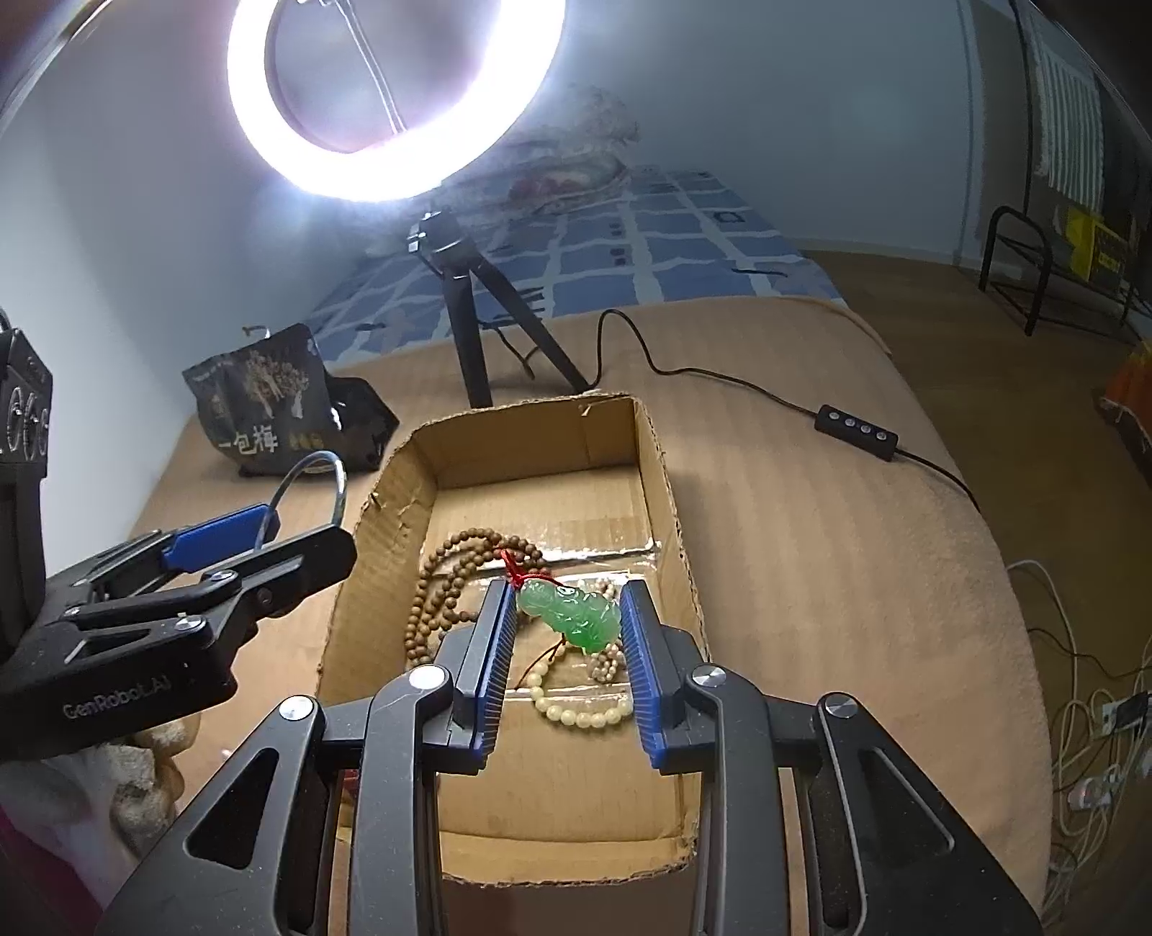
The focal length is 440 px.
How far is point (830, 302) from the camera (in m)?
0.429
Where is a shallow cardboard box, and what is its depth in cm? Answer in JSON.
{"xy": [574, 807], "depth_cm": 16.7}
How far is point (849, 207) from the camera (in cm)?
113.7
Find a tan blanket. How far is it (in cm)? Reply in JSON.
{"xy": [846, 570], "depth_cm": 22.3}
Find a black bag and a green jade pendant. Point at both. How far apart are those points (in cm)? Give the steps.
Black bag: pixel (270, 404), depth ≈ 34.6 cm
Green jade pendant: pixel (582, 615), depth ≈ 12.0 cm
Gap across the image ≈ 30.3 cm
Depth gap = 34.6 - 12.0 = 22.6 cm
Straight-line distance = √(gap across the image² + depth gap²) = √(30.3² + 22.6²) = 37.8 cm
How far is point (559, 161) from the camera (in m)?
0.804
